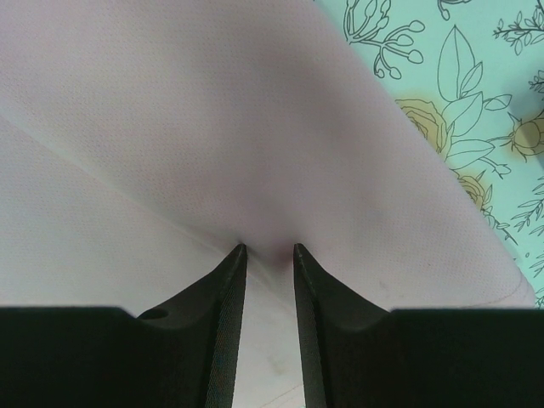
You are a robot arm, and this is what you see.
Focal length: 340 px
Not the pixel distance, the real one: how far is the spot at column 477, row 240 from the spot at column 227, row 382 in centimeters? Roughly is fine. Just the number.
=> 13
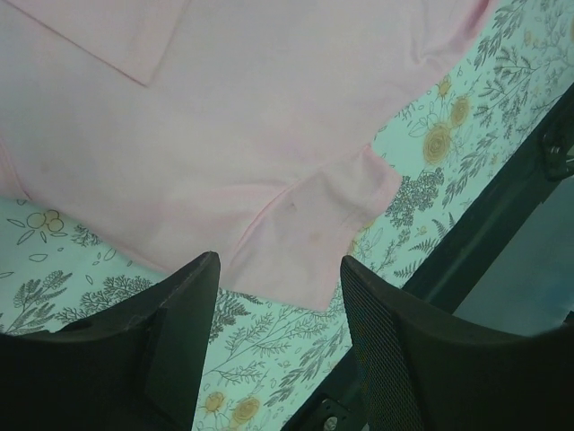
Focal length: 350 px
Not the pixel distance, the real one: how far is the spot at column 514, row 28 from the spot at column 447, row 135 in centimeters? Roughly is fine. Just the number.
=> 13
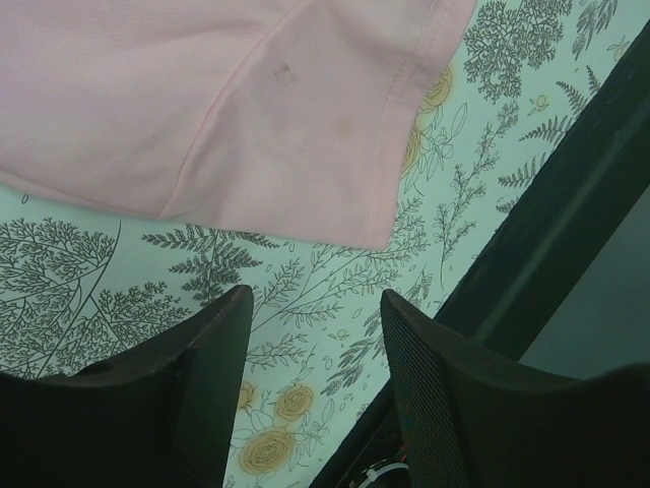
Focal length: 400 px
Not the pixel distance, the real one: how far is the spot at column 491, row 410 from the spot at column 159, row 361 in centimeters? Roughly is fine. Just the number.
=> 6
